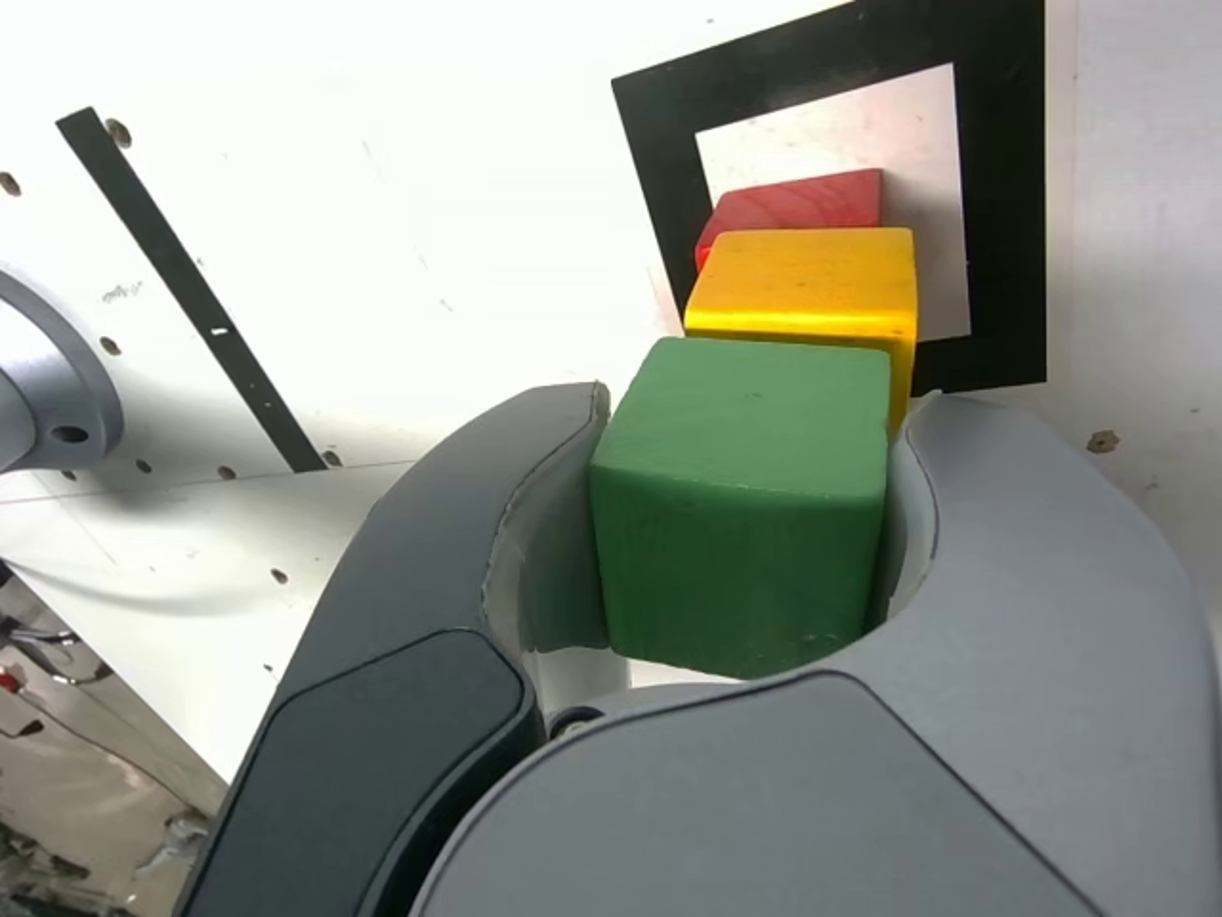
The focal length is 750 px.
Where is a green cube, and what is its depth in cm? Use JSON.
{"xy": [739, 463], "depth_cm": 9.9}
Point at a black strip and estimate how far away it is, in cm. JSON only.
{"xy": [107, 167], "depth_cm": 25.3}
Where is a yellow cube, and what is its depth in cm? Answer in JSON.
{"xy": [774, 285], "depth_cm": 13.6}
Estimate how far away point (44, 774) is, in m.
3.197
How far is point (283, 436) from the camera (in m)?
0.312
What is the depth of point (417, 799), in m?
0.061
